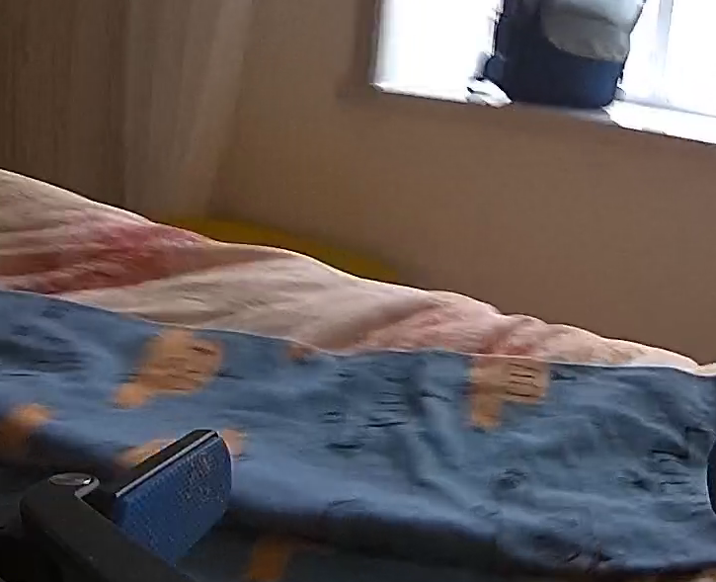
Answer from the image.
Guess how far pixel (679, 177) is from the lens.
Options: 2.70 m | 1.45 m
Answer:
1.45 m
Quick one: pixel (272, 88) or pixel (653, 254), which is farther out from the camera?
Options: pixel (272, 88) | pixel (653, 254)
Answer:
pixel (272, 88)
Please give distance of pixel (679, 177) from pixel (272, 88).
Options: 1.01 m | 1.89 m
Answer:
1.01 m
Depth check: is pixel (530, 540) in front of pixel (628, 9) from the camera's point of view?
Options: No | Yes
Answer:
Yes
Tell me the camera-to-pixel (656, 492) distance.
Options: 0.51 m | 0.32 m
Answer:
0.32 m
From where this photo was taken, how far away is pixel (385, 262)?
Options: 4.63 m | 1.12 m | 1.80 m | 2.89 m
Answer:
1.80 m
